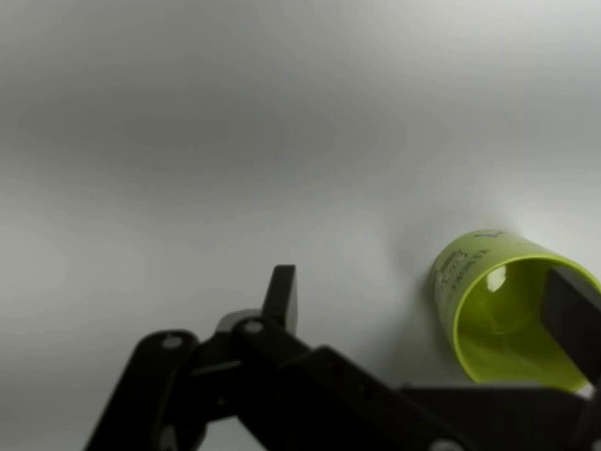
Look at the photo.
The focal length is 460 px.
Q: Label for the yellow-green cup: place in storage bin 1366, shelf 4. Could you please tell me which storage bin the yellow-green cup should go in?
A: Bin 1366
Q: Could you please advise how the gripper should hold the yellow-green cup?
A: Gently, by its side wall
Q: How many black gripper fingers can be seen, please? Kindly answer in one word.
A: Two
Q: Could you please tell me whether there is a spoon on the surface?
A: No, there is no spoon in view.
Q: Does pixel (175, 239) appear closer to the camera than pixel (582, 300) in this picture? Return a boolean.
A: False
